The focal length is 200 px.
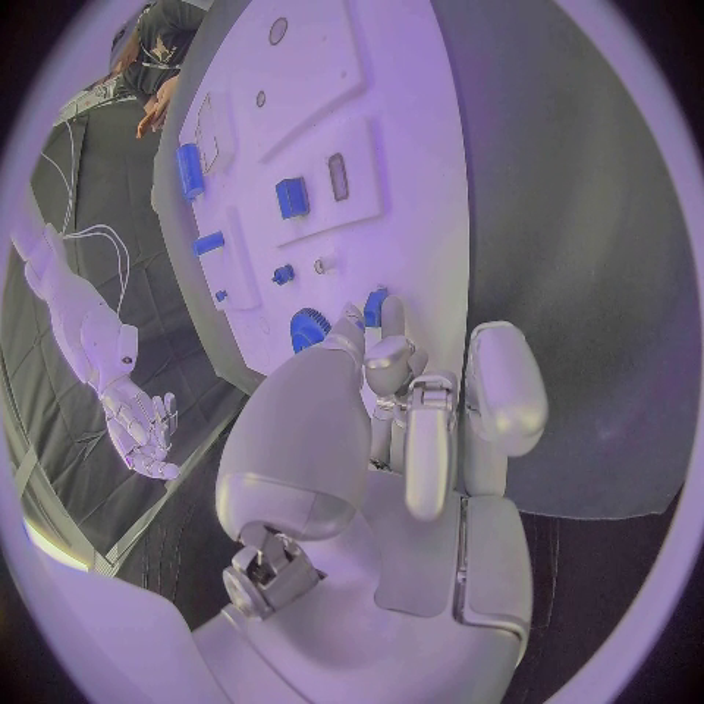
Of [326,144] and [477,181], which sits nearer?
[477,181]

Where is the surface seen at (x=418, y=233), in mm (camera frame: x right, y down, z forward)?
(40, -61, 112)

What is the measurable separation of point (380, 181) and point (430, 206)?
33 millimetres

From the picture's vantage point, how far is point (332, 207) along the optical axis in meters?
0.124

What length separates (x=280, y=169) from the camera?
0.433 feet

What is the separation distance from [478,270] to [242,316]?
0.324 metres

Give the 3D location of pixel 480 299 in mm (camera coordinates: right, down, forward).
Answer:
(83, -29, 113)

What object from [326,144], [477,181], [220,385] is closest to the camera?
[477,181]

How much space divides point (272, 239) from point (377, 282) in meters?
0.110

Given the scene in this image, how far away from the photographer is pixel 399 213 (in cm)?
11.1

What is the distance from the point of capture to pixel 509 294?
0.101m

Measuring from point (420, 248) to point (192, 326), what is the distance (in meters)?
1.301

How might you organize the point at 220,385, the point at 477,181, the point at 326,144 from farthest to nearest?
the point at 220,385
the point at 326,144
the point at 477,181

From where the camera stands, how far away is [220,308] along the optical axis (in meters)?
0.302

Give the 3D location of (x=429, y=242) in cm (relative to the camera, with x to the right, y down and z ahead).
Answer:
(4.6, -5.6, 11.1)

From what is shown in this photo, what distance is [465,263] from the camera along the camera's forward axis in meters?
0.105

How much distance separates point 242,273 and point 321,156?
0.531 ft

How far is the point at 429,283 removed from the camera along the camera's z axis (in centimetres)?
12.4

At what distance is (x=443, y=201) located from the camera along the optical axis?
0.311ft

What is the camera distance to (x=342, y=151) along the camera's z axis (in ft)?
0.331

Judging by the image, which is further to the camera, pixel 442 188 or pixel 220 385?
pixel 220 385

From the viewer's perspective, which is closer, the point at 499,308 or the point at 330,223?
the point at 499,308

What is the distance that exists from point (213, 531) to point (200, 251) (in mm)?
897
